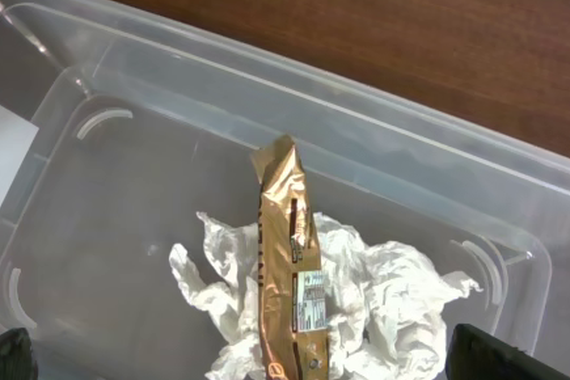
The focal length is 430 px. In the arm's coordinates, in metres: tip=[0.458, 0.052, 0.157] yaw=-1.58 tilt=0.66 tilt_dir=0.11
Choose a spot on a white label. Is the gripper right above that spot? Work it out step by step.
White label: pixel (312, 320)
Where the gripper would land: (262, 315)
Offset right in the image ≈ 0.025 m
Offset up in the image ≈ -0.003 m
Image right, in the arm's axes = (cos(yaw), sin(yaw)) = (cos(-1.58), sin(-1.58)) = (-0.009, -1.000)
Image up, in the arm's axes = (-sin(yaw), cos(yaw)) = (1.000, -0.009)
Move = offset right × image right + offset up × image up = 0.025 × (-0.009, -1.000) + (-0.003) × (1.000, -0.009) = (-0.003, -0.025) m
New position = tip + move = (0.458, 0.052) + (-0.003, -0.025) = (0.455, 0.027) m
Length of the move = √((-0.003)² + (-0.025)²) = 0.025 m
Lined up (within 0.02 m)? 0.025 ≥ 0.02, so no
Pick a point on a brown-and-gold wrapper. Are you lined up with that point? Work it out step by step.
Brown-and-gold wrapper: pixel (291, 291)
Where the gripper would land: (262, 315)
Offset right in the image ≈ 0.014 m
Offset up in the image ≈ 0.012 m
Image right, in the arm's axes = (cos(yaw), sin(yaw)) = (cos(-1.58), sin(-1.58)) = (-0.009, -1.000)
Image up, in the arm's axes = (-sin(yaw), cos(yaw)) = (1.000, -0.009)
Move = offset right × image right + offset up × image up = 0.014 × (-0.009, -1.000) + 0.012 × (1.000, -0.009) = (0.012, -0.014) m
New position = tip + move = (0.458, 0.052) + (0.012, -0.014) = (0.470, 0.038) m
Length of the move = √(0.012² + (-0.014)²) = 0.018 m
Lined up (within 0.02 m)? 0.018 < 0.02, so yes
